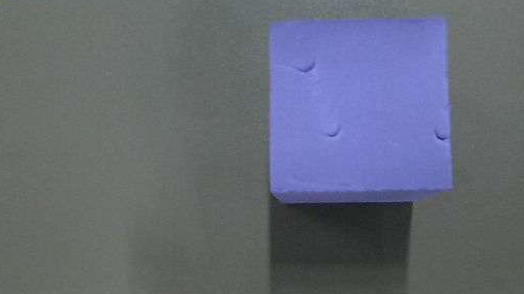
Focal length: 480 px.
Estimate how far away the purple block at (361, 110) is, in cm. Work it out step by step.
Physical size ~ 6.0 cm
Edge pixels: (270, 112), (448, 109)
Size in the image = sqrt((448 - 270)**2 + (112 - 109)**2) = 178 px
Distance from the camera = focal length * physical size / size in the image = 480 * 6.0 / 178 = 16.2 cm
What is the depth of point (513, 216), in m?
0.217
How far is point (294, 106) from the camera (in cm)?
16.2
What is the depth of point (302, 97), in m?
0.162
